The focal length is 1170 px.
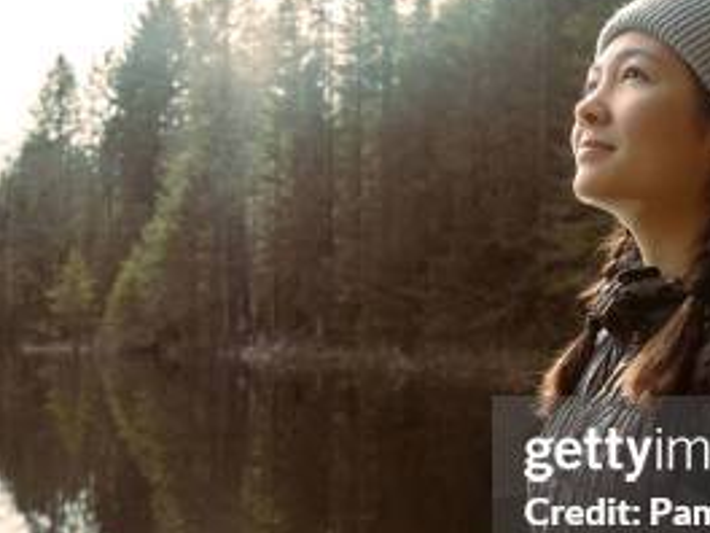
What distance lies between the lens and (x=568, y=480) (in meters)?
1.69

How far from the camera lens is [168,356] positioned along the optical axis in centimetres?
4325

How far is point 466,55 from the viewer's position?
35.6m

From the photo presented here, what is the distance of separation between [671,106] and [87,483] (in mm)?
15159

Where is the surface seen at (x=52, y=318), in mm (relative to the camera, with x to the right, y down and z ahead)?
(-13025, 2260, 50061)

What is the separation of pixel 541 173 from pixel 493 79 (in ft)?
15.1

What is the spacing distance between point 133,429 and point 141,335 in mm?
23100

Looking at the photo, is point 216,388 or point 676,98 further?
point 216,388

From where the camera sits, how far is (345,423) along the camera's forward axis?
839 inches

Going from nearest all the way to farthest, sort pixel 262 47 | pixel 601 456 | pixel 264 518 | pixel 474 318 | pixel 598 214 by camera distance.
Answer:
pixel 601 456 → pixel 264 518 → pixel 598 214 → pixel 474 318 → pixel 262 47

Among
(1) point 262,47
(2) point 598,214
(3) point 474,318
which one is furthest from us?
(1) point 262,47

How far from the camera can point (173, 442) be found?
19.1 meters

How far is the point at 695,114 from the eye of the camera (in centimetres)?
170

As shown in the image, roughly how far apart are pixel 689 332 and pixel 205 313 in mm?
41324

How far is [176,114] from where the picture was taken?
53038mm

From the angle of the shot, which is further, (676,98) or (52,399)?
(52,399)

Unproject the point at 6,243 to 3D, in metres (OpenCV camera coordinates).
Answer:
(-15.82, -1.03, 52.89)

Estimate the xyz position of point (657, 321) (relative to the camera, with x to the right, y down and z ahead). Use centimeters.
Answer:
(44, 8, 170)

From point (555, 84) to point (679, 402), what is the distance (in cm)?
3136

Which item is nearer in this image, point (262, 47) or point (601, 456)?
point (601, 456)

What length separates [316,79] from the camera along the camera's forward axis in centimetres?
4181

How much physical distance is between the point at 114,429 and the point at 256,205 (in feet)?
69.9

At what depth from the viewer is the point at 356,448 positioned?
1813 centimetres
